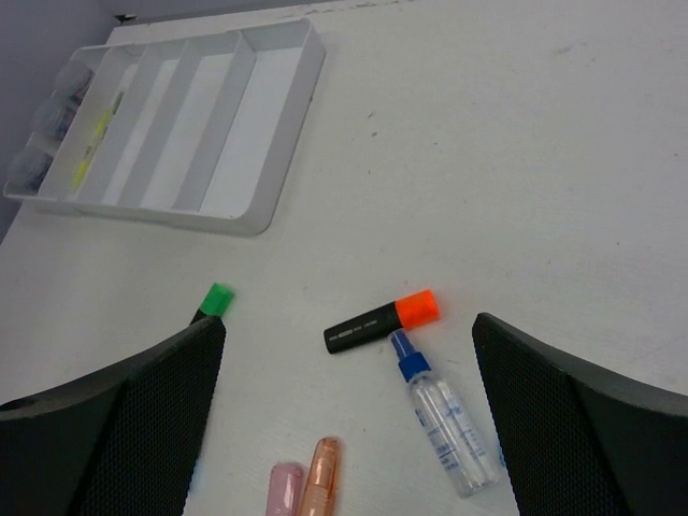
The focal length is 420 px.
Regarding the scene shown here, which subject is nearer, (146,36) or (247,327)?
(247,327)

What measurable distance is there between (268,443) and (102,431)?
0.331 m

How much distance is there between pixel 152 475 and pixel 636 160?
0.406 m

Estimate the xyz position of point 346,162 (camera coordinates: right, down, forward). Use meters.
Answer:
(-0.006, -0.110, 0.458)

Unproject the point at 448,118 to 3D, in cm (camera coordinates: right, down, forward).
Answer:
(9.8, -14.9, 43.1)

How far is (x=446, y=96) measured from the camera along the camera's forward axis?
441mm

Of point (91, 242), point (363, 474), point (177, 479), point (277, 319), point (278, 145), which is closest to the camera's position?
point (177, 479)

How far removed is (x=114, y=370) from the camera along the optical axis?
97 millimetres

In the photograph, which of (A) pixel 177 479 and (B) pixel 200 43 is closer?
(A) pixel 177 479

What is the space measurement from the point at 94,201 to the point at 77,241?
0.060 metres

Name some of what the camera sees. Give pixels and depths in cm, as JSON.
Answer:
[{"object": "orange highlighter", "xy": [382, 323], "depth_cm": 36.6}, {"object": "pink eraser", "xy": [285, 489], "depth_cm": 35.0}, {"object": "tray", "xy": [290, 129], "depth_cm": 48.0}]

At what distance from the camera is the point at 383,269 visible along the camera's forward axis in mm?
400

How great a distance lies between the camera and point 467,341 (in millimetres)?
350

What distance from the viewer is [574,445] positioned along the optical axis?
0.272 ft

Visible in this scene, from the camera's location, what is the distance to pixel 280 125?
463mm

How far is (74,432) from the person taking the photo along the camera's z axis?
70 mm

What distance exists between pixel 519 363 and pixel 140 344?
0.465 m

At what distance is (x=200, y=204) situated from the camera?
508mm
